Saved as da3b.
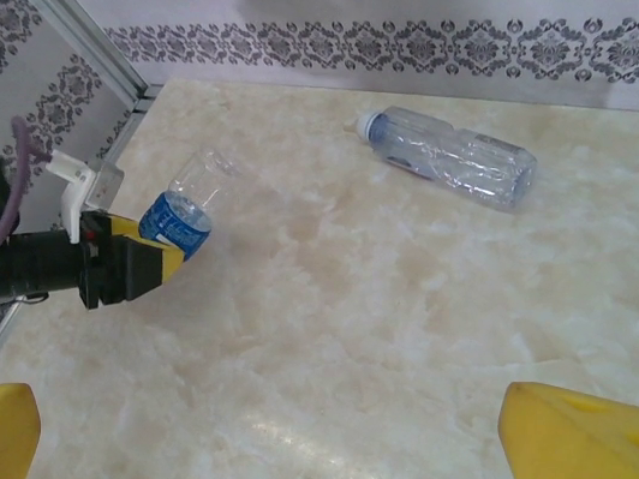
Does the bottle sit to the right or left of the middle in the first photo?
Right.
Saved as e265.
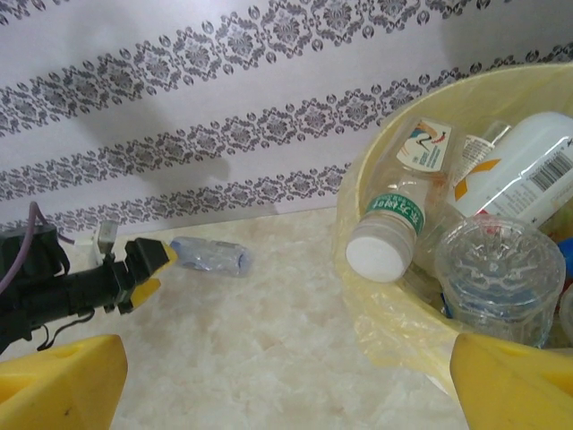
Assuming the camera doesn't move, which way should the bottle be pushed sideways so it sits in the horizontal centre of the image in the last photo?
Left.
